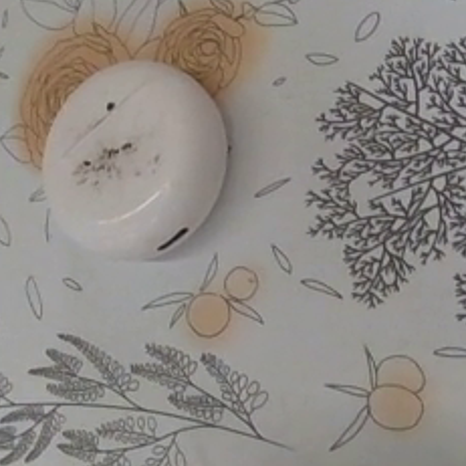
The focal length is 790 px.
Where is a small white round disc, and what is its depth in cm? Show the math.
Position in the image: (138, 146)
Opposite edges: (104, 252), (167, 65)
Size in the image = sqrt((167 - 104)^2 + (252 - 65)^2) = 197 px
Actual size: about 4.7 cm
Depth = focal length * actual size / size in the image = 790 * 4.7 / 197 = 18.8 cm
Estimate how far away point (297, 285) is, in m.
0.176
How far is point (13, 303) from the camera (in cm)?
22.4
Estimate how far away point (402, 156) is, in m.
0.169
